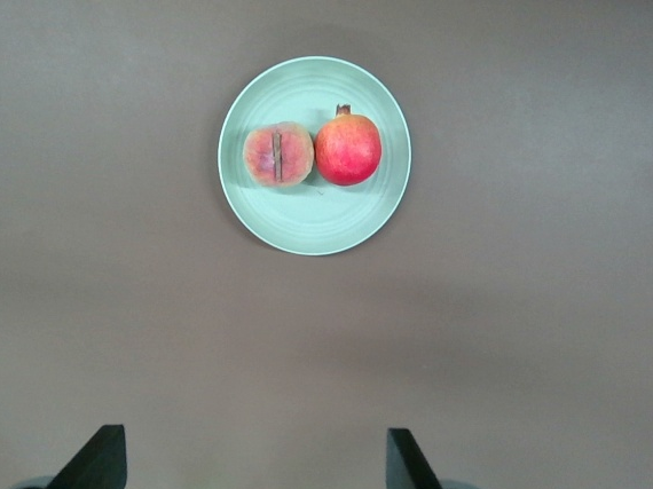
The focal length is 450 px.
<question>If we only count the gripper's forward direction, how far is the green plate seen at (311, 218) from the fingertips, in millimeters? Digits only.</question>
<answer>404</answer>
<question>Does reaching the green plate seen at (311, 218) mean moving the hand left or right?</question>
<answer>right</answer>
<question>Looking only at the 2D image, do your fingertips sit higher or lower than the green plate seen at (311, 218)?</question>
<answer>lower</answer>
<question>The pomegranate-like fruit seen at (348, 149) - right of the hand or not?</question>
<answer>yep</answer>
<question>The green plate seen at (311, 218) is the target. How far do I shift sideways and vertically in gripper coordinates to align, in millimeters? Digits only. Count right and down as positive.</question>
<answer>[42, -87]</answer>
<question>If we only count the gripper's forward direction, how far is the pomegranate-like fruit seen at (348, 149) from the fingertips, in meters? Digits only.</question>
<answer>0.326</answer>
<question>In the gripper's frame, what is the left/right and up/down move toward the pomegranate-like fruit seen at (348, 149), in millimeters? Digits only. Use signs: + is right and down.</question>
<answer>[77, -158]</answer>
